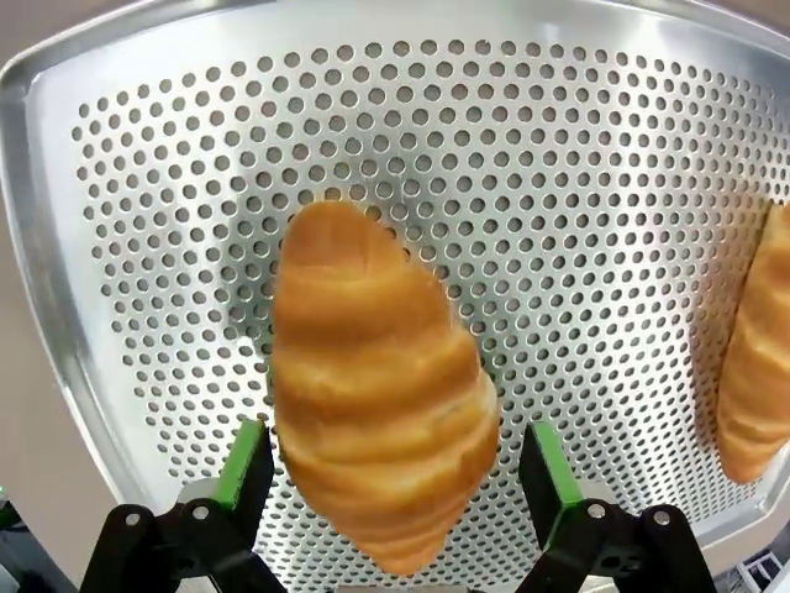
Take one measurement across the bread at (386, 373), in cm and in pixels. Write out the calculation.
Physical span ~ 6.1 cm
Endpoints: (279, 438), (461, 328)
Apparent span = sqrt((461 - 279)**2 + (438 - 328)**2) = 213 px
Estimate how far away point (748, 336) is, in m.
0.144
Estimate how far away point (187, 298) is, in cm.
13.9
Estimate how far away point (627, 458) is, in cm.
18.6
